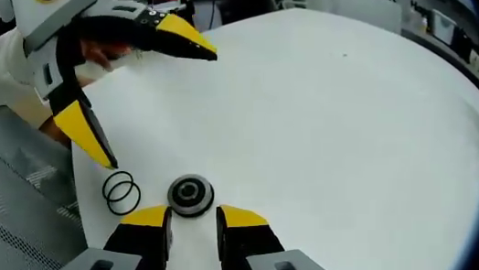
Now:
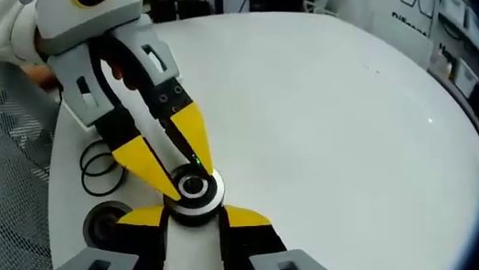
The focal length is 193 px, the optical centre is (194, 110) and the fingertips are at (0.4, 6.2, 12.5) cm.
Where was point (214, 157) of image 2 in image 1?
[203, 164]
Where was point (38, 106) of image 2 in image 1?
[49, 151]
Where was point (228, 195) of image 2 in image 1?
[222, 196]
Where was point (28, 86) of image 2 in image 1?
[35, 134]
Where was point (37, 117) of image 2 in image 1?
[50, 162]
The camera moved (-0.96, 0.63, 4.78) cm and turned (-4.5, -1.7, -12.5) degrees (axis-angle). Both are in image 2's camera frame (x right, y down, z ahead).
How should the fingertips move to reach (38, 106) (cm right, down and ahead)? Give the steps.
In image 1: (49, 151)
Lens distortion: too large to triangulate
Depth ≈ 20.9 cm
Right of the camera ≈ -22.1 cm
Down from the camera ≈ -0.6 cm
Offset = (right, down, depth) - fingertips = (-22.1, -0.6, 20.9) - (0.4, 6.2, 12.5) = (-22.5, -6.8, 8.4) cm
If I closed now, would that point be between the fingertips? no
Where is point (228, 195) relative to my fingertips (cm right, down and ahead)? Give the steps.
In image 1: (222, 196)
Lens distortion: too large to triangulate
Depth ≈ 13.3 cm
Right of the camera ≈ 2.6 cm
Down from the camera ≈ 6.3 cm
Offset = (right, down, depth) - fingertips = (2.6, 6.3, 13.3) - (0.4, 6.2, 12.5) = (2.2, 0.1, 0.8) cm
If I closed now, would that point be between the fingertips? maybe
